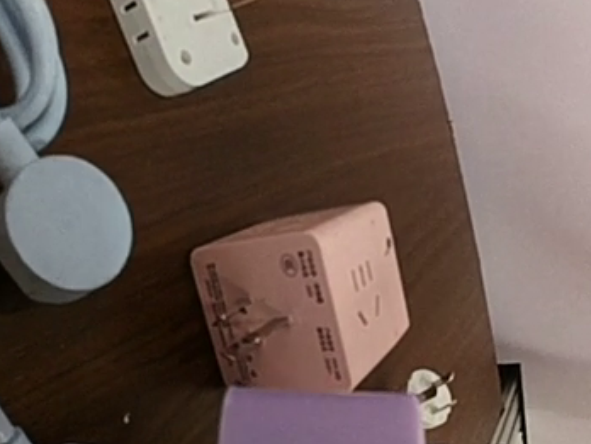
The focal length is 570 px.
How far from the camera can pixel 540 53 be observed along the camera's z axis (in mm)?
530

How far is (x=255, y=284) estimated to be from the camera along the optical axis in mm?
205

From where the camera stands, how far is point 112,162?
0.634ft

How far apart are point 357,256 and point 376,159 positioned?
0.184 metres

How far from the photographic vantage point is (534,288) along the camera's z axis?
0.599 meters

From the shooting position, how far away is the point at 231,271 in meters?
0.209

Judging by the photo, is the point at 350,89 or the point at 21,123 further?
the point at 350,89

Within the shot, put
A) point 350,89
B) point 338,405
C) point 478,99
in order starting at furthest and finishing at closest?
point 478,99, point 350,89, point 338,405

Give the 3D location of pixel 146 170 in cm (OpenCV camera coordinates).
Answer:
(-5.5, -1.9, 20.6)

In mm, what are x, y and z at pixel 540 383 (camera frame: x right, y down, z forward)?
(296, 193, 627)

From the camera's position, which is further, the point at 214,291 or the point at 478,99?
the point at 478,99

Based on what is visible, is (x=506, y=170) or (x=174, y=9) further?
(x=506, y=170)

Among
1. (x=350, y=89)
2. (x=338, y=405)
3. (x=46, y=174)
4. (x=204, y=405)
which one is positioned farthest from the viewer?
(x=350, y=89)

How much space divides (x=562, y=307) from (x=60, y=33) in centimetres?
58.1

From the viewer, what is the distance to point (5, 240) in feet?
0.405

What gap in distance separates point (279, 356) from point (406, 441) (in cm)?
12.9

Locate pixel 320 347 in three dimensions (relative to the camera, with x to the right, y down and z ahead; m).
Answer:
(0.008, 0.044, 0.195)

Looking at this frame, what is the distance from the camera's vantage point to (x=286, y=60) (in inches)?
11.86

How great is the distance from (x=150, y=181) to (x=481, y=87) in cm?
45.8

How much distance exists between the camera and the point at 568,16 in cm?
50.7

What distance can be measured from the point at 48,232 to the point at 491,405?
532 mm

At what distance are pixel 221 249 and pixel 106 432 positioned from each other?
3.06 inches

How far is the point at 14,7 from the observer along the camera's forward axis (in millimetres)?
126
